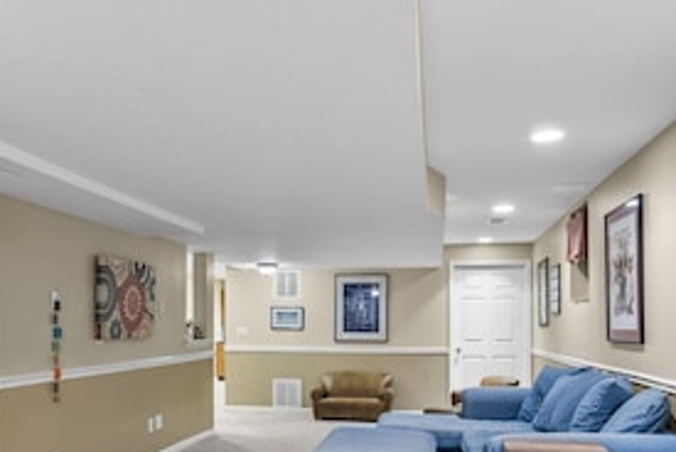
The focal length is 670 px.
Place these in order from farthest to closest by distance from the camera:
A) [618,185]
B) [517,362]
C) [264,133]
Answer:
[517,362] > [618,185] > [264,133]

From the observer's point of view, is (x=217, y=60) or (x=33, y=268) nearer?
(x=217, y=60)

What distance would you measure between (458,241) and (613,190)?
3.75m

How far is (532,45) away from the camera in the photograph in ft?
9.07

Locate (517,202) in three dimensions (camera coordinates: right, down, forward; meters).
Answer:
(1.50, -0.15, 5.99)

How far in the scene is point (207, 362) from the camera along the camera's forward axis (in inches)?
291

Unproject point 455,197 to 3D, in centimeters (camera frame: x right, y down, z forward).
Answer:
(95, -19, 577)

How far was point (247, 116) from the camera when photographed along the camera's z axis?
2881 millimetres

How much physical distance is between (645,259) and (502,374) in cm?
491

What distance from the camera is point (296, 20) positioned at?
2.03 meters

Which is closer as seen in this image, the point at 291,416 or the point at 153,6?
the point at 153,6

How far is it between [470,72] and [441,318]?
6.37m

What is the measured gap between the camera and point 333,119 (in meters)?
2.94

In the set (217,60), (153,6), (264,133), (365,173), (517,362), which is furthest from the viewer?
(517,362)

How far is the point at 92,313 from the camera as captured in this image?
481cm

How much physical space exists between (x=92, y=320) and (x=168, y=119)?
8.20 ft

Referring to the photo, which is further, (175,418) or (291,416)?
(291,416)

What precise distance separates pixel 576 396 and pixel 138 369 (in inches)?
137

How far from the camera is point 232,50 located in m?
2.23

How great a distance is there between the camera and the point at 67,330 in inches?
176

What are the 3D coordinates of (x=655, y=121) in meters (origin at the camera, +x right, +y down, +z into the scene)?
(1.64, -0.51, 3.81)

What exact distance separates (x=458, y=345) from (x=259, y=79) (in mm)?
7030

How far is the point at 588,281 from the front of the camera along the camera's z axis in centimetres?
553
